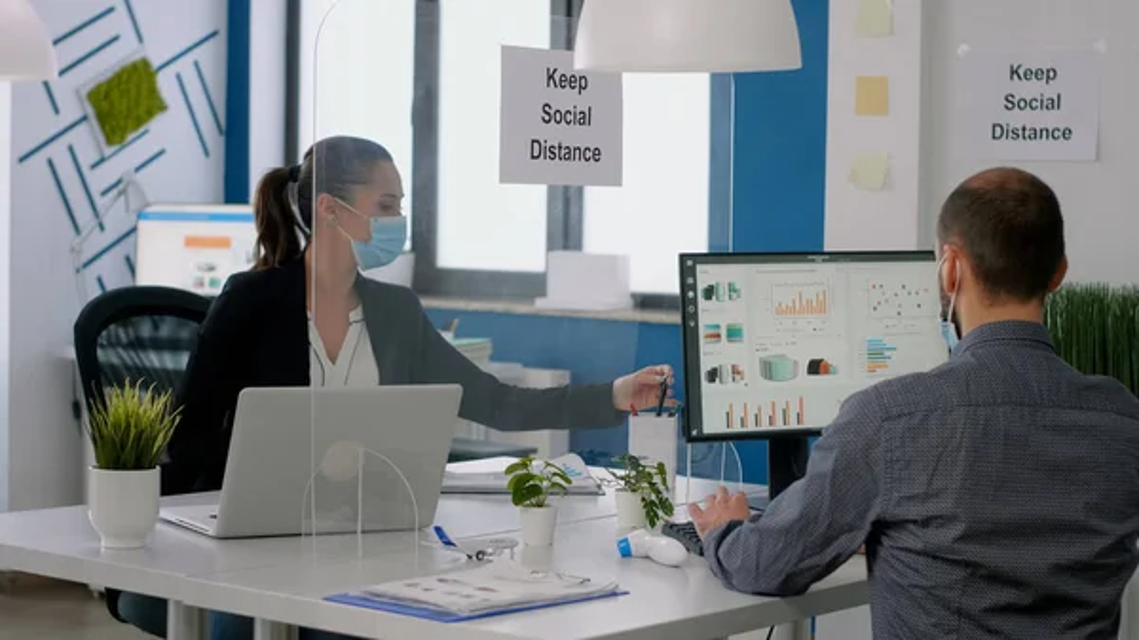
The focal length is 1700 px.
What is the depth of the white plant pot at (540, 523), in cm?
251.2
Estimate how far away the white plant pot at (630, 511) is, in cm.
267.4
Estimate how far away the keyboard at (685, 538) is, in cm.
247.5
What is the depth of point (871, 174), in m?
3.865
